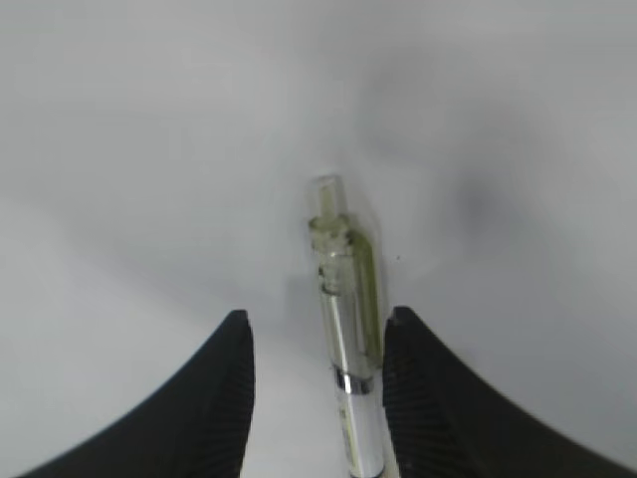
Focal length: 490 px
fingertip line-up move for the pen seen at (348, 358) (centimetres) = right by 1; down by 2
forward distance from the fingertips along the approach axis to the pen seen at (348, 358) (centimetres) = 1
